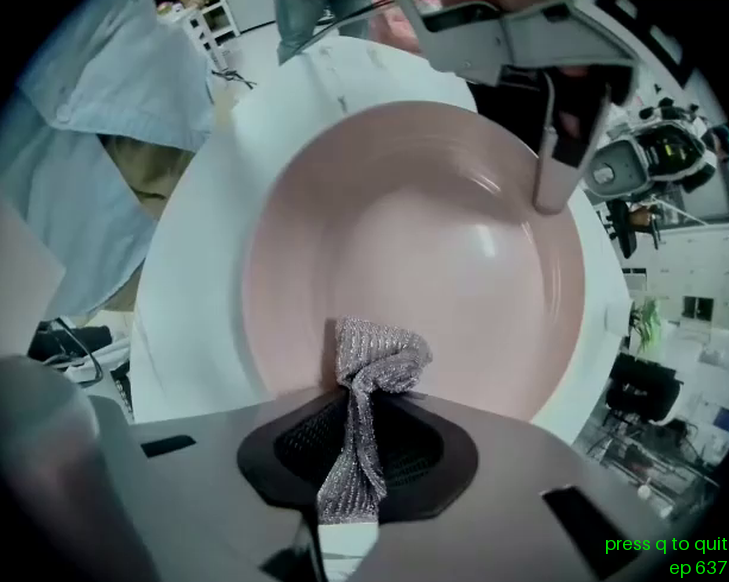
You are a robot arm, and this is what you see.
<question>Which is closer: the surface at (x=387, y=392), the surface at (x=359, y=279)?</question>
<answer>The surface at (x=387, y=392)</answer>
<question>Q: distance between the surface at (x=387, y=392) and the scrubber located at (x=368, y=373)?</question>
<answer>0.6 inches</answer>
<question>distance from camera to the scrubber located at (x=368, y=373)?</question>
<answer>3.8 inches</answer>
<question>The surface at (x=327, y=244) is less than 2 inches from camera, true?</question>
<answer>No</answer>
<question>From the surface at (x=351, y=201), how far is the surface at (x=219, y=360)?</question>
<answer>5.8 inches</answer>
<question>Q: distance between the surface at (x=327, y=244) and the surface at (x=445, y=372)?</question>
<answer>4.8 inches</answer>
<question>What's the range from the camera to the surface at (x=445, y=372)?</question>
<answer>4.6 inches</answer>
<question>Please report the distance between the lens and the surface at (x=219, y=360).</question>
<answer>4.1 inches</answer>
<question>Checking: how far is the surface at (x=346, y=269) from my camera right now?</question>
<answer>4.4 inches</answer>
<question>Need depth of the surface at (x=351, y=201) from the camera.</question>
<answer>4.2 inches</answer>
